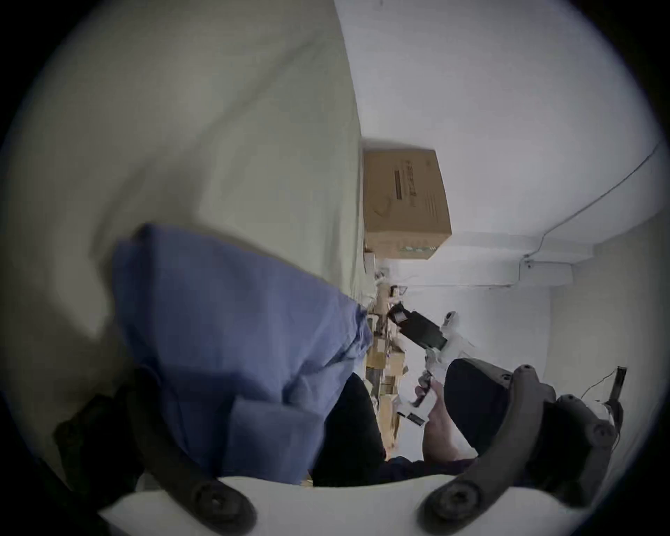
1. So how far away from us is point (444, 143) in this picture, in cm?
About 96.3 cm.
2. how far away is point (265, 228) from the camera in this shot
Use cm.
About 13.3 cm.
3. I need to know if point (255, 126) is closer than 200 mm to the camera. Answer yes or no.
Yes.
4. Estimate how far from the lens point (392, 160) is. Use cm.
About 109.0 cm.
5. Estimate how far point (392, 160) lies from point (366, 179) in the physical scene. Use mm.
About 221 mm.
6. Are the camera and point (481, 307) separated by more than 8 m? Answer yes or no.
No.
